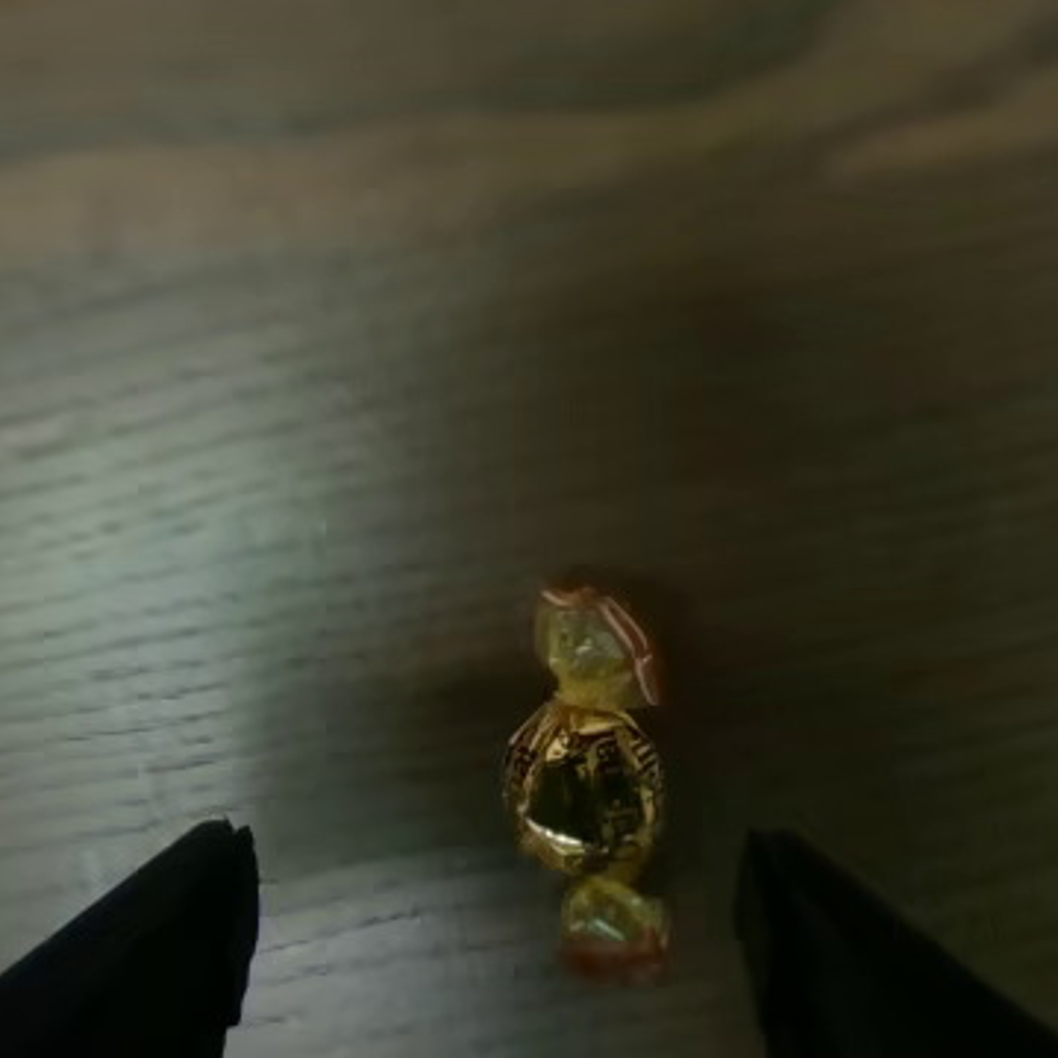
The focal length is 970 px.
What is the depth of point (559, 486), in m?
0.136
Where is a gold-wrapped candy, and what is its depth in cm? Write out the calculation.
Location: (583, 777)
Edges: (579, 588), (587, 970)
Span in pixels = sqrt((587 - 579)^2 + (970 - 588)^2) = 382 px
Physical span: about 5.2 cm
Distance = focal length * physical span / span in pixels = 970 * 5.2 / 382 = 13.2 cm
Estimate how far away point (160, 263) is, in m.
0.131
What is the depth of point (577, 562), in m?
0.137
